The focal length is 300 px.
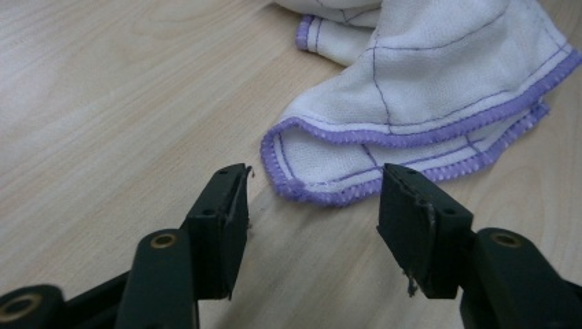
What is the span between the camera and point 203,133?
0.428 feet

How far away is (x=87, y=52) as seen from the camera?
14.9 centimetres

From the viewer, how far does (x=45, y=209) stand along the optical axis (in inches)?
4.38

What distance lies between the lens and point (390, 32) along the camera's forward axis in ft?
0.394

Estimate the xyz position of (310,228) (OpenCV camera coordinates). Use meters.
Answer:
(0.008, 0.024, 0.114)

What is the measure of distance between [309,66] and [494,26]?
0.079 meters

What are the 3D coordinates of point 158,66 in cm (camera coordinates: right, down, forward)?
(-6.6, -4.9, 14.7)

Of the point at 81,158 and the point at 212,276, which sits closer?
the point at 212,276

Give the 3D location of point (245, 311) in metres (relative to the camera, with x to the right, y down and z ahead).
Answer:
(-0.015, 0.049, 0.099)

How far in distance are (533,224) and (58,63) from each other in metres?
0.225

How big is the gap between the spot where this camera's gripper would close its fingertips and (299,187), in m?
0.007

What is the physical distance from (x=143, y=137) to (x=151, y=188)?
25 millimetres

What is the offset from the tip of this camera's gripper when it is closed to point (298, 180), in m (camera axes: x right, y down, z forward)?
(-0.007, -0.001, 0.006)

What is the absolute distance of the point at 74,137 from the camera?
0.126m

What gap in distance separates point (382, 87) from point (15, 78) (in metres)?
0.167

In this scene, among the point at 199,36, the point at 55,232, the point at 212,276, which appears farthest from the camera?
the point at 199,36

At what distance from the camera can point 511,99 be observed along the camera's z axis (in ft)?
0.395

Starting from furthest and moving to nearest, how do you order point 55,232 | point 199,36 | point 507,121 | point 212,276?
point 199,36 → point 507,121 → point 55,232 → point 212,276

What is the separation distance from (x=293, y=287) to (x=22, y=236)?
99 mm

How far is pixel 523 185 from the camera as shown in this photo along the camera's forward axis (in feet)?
0.418

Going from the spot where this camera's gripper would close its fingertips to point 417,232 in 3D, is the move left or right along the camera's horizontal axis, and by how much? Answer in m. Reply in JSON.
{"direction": "right", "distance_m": 0.022}

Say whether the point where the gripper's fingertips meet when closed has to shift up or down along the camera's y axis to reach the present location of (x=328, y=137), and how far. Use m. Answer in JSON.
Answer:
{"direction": "up", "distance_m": 0.018}

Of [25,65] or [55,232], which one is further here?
[25,65]

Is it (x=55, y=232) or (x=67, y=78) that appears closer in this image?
(x=55, y=232)

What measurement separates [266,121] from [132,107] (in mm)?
62

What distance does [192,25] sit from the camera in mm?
162

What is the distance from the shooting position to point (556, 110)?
0.149m
